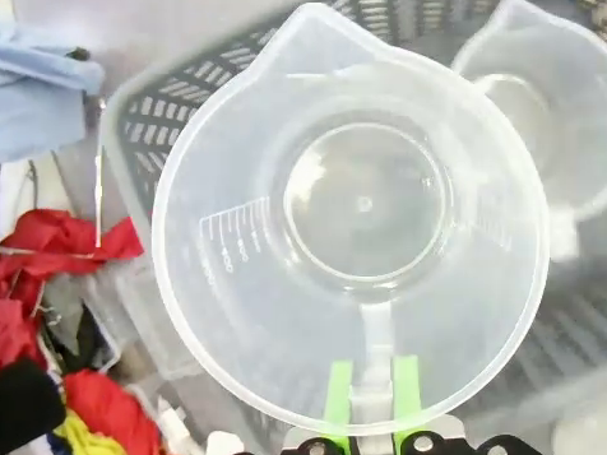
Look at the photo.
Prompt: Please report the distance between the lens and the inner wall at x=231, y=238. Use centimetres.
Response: About 14.6 centimeters

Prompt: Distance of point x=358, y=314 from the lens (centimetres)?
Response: About 18.0 centimeters

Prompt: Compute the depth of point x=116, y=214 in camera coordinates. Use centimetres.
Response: About 137.3 centimeters

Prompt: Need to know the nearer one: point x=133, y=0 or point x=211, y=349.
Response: Point x=211, y=349

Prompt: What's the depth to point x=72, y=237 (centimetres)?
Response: About 129.8 centimeters

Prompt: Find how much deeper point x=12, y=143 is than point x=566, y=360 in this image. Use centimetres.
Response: About 78.9 centimeters

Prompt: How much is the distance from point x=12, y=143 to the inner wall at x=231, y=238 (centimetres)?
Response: About 113.4 centimeters

